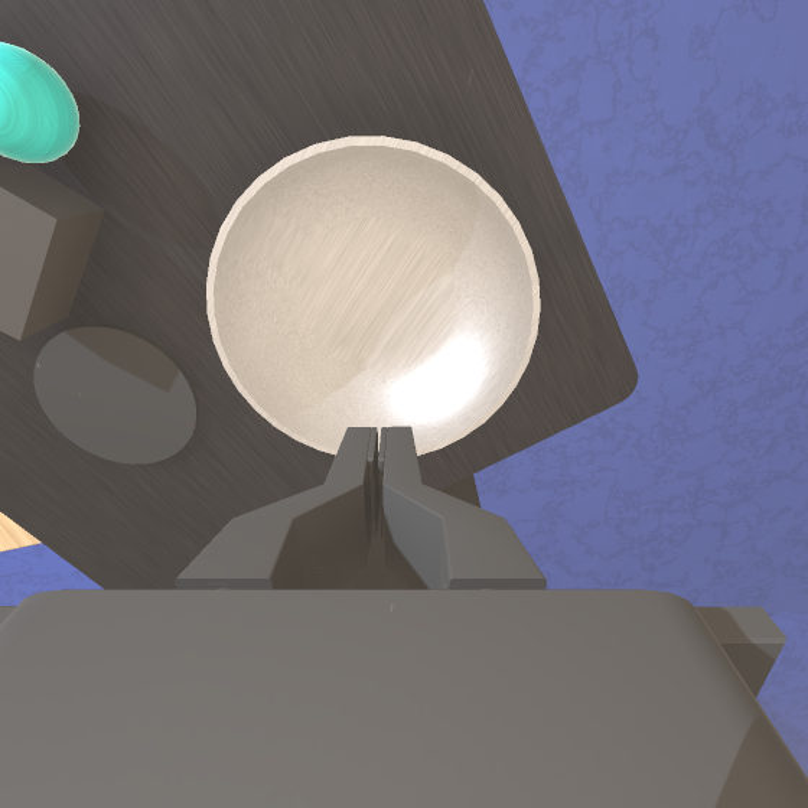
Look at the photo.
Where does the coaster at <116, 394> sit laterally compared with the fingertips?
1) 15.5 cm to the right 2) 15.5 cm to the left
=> 2) 15.5 cm to the left
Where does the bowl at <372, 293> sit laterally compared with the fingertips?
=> 1.1 cm to the left
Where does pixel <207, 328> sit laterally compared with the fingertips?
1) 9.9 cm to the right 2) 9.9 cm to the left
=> 2) 9.9 cm to the left
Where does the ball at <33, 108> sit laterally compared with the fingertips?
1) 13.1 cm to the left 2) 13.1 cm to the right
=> 1) 13.1 cm to the left
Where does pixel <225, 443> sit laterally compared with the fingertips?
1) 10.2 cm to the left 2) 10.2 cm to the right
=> 1) 10.2 cm to the left
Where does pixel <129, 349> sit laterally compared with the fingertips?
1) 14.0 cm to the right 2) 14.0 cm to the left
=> 2) 14.0 cm to the left
